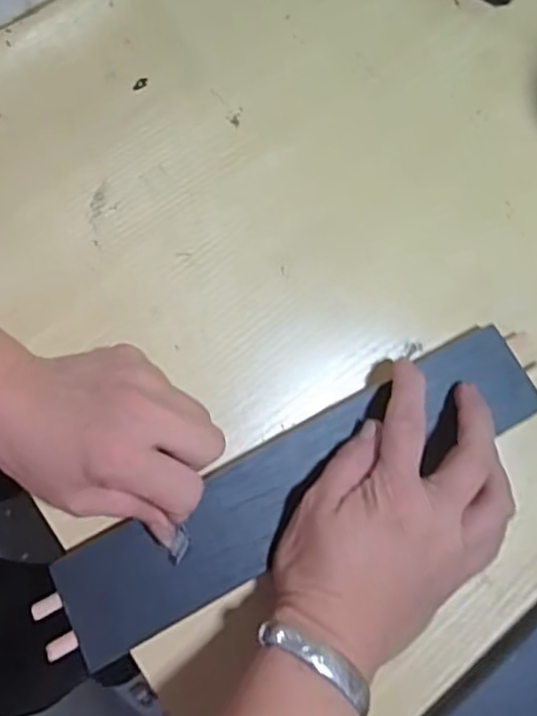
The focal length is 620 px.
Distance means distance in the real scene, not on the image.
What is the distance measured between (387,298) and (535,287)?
9.4cm

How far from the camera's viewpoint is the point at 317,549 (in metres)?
0.34

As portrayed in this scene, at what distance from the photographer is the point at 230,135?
406 mm

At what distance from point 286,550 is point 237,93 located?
286 mm

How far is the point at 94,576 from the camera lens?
0.35 m

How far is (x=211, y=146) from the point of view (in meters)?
0.40

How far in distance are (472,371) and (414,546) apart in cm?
10.9

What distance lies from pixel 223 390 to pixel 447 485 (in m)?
0.13

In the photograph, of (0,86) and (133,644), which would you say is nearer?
(133,644)

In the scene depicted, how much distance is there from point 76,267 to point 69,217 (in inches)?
1.36

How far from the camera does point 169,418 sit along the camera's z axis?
31.8cm

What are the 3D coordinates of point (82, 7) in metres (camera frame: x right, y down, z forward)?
(-0.135, -0.255, 0.403)

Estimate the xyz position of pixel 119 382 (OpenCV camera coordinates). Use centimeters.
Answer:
(-7.7, 1.1, 32.0)

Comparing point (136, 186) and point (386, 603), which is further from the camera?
point (136, 186)

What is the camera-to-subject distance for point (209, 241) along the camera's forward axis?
0.40m

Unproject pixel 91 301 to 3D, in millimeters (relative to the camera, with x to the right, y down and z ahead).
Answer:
(-111, -36, 378)

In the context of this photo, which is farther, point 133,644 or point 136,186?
point 136,186

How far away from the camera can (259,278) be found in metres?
0.40

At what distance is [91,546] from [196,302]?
14.9 centimetres

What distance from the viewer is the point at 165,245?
39.0 centimetres

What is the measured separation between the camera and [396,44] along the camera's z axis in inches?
16.95
